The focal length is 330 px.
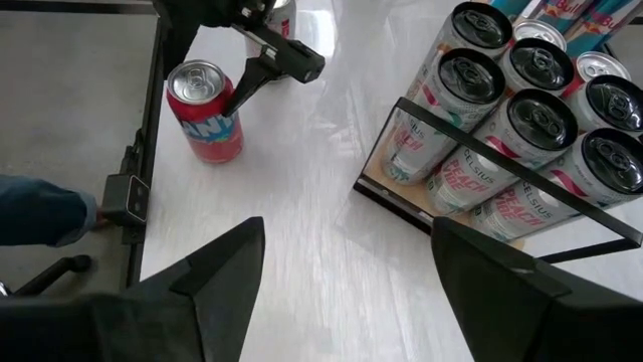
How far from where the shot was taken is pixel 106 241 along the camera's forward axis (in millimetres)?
1113

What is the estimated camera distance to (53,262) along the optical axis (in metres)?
1.06

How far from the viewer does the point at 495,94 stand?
0.25 meters

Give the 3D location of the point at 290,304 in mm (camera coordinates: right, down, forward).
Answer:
(-35, 139, 360)

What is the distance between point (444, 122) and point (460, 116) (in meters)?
0.01

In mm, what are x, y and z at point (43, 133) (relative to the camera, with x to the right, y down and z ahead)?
(-1072, -174, 1236)

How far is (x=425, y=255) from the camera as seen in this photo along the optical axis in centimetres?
39.9

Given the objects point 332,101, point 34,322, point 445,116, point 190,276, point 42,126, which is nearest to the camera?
point 34,322

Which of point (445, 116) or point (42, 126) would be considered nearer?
point (445, 116)

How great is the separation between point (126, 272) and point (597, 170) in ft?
1.46

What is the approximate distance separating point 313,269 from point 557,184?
9.92 inches

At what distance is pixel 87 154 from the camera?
121.9 cm

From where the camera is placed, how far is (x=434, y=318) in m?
0.37

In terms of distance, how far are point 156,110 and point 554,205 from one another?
0.47m

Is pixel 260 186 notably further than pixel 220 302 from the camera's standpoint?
Yes

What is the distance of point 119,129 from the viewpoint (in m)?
1.27

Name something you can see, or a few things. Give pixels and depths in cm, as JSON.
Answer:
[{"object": "can", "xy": [206, 111], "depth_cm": 31.3}]

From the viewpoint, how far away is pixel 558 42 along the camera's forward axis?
327 mm
